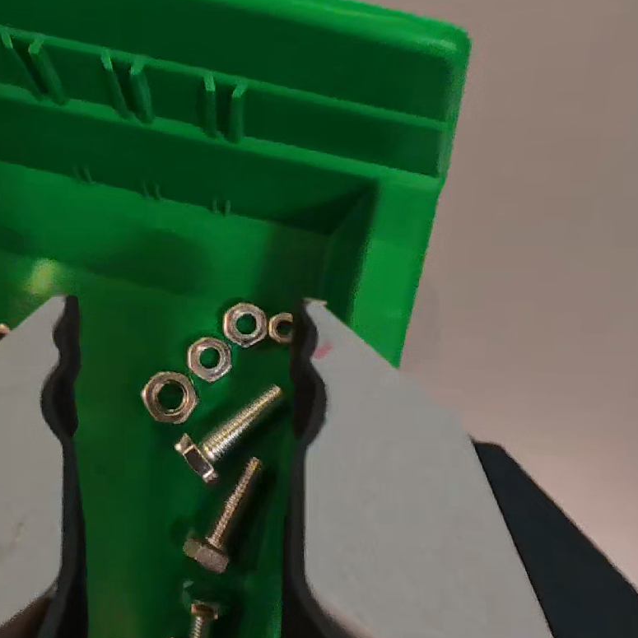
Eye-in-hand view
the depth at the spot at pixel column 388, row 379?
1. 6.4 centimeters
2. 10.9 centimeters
2
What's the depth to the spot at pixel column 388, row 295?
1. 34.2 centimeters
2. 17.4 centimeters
2
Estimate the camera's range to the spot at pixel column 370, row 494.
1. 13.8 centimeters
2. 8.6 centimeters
2
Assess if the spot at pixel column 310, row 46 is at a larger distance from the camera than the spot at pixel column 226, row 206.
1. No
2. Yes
1
